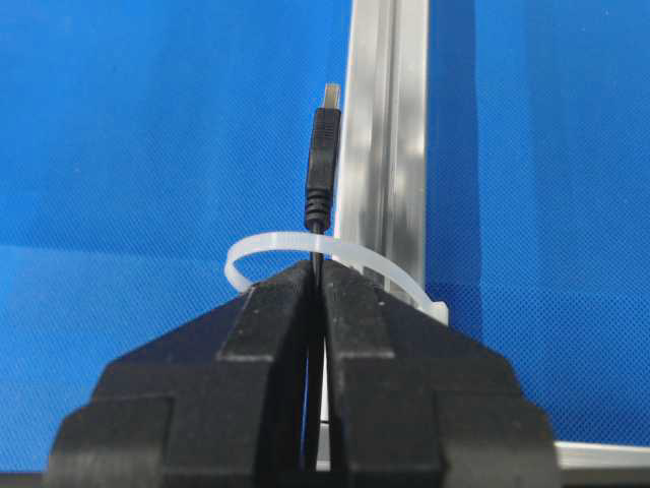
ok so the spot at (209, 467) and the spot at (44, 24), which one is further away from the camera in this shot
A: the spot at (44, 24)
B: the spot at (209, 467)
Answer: A
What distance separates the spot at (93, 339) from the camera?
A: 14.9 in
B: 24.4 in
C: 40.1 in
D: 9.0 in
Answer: D
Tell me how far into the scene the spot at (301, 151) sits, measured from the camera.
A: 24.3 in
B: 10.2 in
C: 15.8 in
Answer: B
